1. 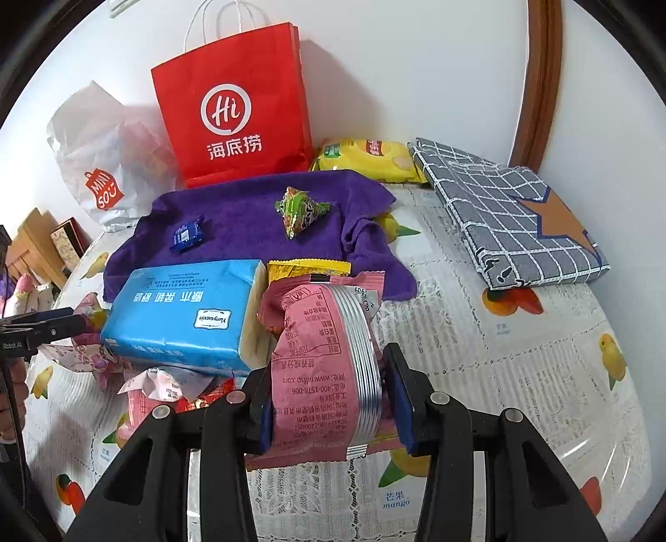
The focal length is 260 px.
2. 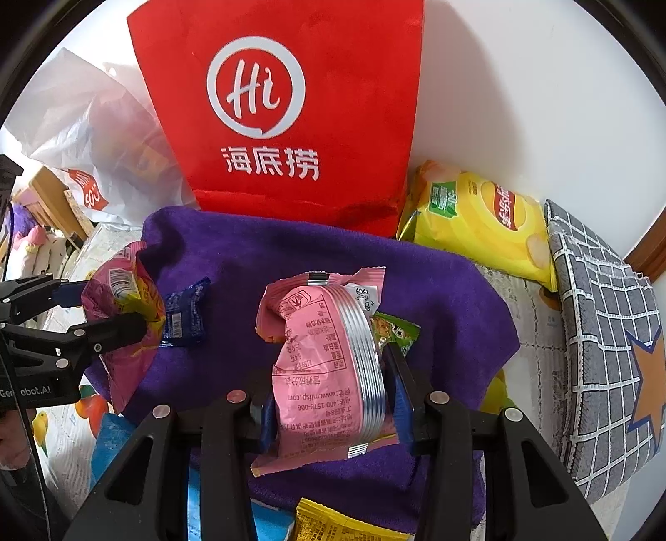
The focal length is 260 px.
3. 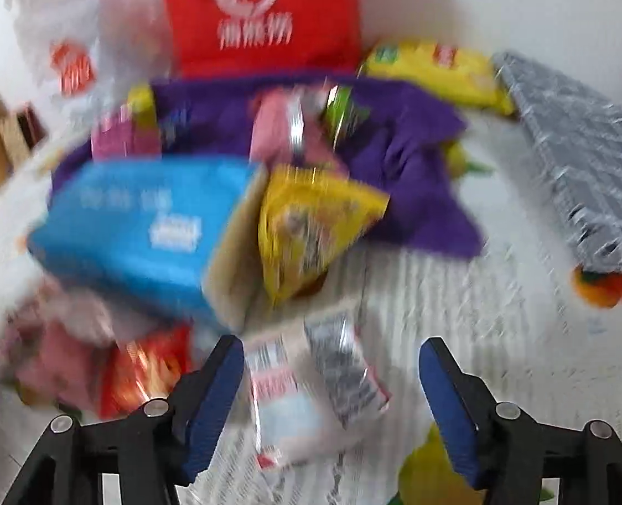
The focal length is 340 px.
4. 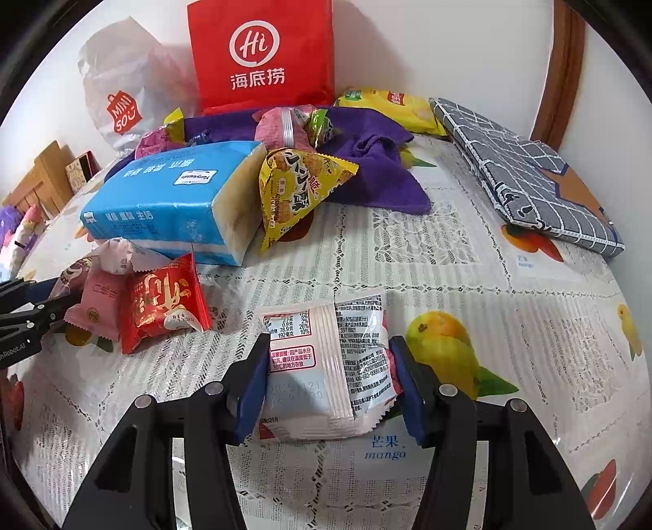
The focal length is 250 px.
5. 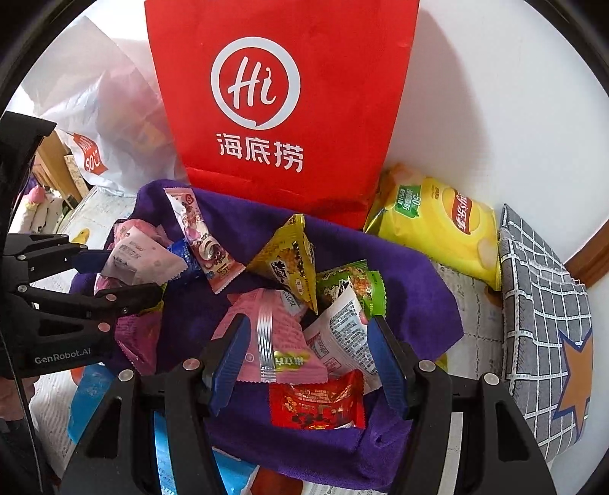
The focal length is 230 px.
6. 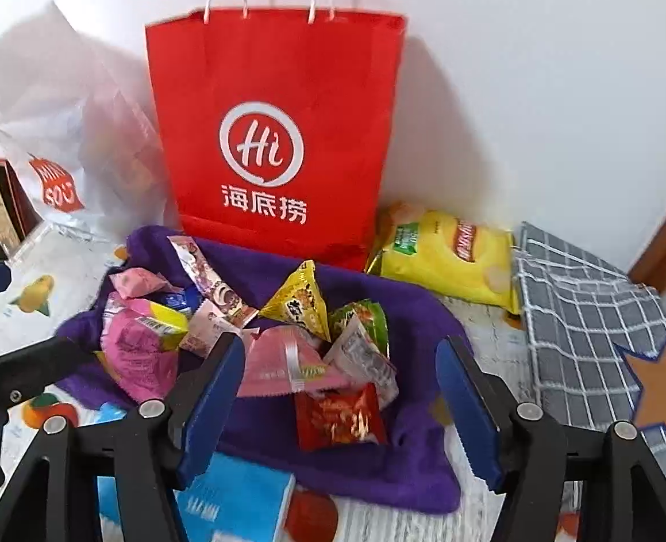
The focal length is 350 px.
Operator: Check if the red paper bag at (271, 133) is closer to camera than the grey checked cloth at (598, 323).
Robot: Yes.
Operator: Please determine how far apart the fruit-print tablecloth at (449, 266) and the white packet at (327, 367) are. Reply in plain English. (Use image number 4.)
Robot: Looks like 0.111 metres.
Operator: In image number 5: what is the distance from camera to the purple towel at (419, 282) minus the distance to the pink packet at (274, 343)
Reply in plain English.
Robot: The purple towel at (419, 282) is 0.061 metres farther back.
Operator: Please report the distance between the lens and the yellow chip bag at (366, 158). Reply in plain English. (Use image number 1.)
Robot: The depth is 0.377 metres.
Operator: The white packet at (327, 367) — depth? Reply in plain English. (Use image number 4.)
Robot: Estimated at 0.097 metres.
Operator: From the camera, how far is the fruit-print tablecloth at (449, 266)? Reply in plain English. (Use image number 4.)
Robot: It's about 0.158 metres away.
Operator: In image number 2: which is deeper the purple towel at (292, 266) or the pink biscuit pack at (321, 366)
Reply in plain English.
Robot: The purple towel.
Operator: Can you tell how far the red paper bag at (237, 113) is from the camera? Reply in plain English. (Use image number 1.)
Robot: It's about 0.290 metres away.
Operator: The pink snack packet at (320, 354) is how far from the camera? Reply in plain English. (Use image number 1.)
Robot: It's roughly 0.084 metres from the lens.
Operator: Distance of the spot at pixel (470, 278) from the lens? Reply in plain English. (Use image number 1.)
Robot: 0.243 metres or so.
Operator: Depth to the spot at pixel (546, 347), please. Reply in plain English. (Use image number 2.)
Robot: Approximately 0.179 metres.
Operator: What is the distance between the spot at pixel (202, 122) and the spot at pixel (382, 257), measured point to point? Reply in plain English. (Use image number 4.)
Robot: About 0.390 metres, straight-line.
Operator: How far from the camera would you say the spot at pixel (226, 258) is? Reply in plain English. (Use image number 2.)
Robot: I'd say 0.238 metres.
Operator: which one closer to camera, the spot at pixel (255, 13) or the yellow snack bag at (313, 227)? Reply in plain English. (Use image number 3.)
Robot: It's the yellow snack bag at (313, 227).
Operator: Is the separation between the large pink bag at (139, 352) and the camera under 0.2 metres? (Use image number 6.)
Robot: No.
